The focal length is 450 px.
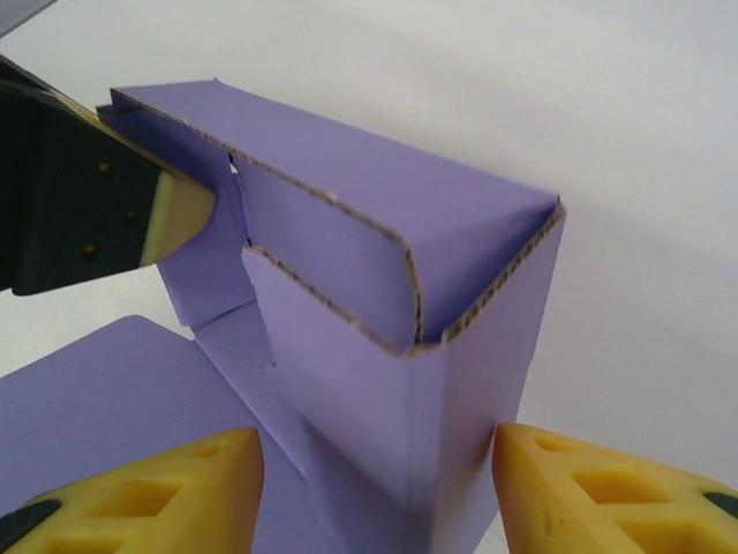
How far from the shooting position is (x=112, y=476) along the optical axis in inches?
2.82

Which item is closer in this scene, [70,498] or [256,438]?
[70,498]

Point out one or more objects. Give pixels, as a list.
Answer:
- paper box (381, 231)

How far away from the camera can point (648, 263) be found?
278mm

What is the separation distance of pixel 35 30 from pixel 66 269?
1.473 ft

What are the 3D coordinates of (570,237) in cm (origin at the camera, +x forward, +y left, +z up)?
(29.2, -12.9, 2.5)

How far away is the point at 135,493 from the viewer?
71mm

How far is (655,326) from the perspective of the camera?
0.262 m

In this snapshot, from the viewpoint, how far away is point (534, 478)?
73mm

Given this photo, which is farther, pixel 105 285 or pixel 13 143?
pixel 105 285

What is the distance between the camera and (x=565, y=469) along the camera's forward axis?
0.071 meters

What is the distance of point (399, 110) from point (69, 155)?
268mm

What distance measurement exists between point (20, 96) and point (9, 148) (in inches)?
0.54

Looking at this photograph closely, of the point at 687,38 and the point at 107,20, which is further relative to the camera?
the point at 107,20

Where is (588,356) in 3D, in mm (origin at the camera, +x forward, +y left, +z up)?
(258, -125, -46)

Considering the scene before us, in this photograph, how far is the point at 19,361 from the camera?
0.944ft

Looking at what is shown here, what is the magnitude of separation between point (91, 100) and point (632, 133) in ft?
1.440

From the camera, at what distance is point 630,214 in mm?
294
